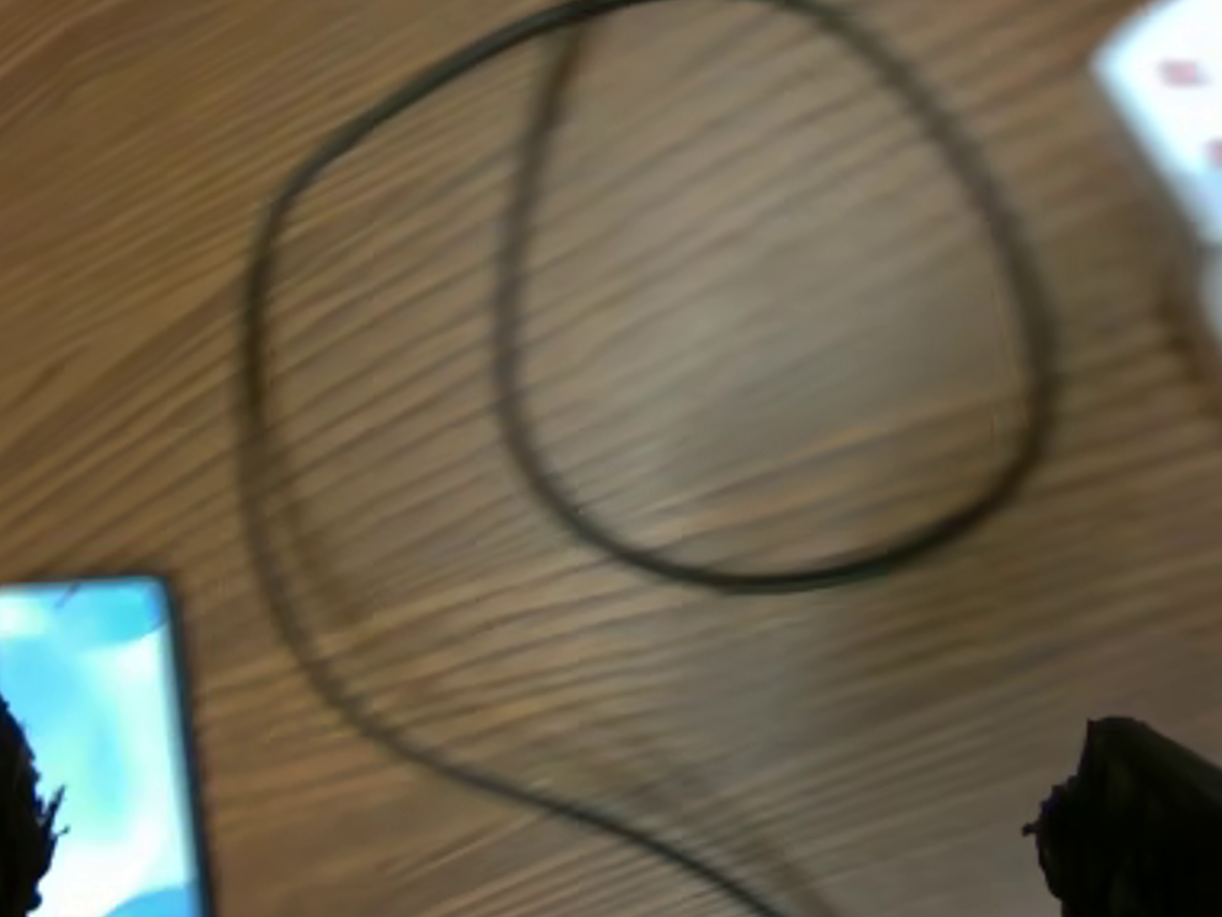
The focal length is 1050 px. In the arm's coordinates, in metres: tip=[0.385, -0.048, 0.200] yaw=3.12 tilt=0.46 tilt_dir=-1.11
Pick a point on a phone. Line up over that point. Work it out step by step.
Phone: pixel (75, 635)
Where the gripper would land: (739, 493)
Error right in the image ≈ -0.217 m
Error up in the image ≈ -0.053 m
Image right, in the arm's axes = (cos(yaw), sin(yaw)) = (cos(3.12), sin(3.12)) = (-1.000, 0.022)
Image up, in the arm's axes = (-sin(yaw), cos(yaw)) = (-0.022, -1.000)
Move = error right × image right + error up × image up = -0.217 × (-1.000, 0.022) + (-0.053) × (-0.022, -1.000) = (0.218, 0.048) m
Goal = tip + move = (0.385, -0.048) + (0.218, 0.048) = (0.603, 0.000) m
Distance to move = √(0.218² + 0.048²) = 0.223 m
Already lined up (within 0.02 m)? 0.223 ≥ 0.02, so no
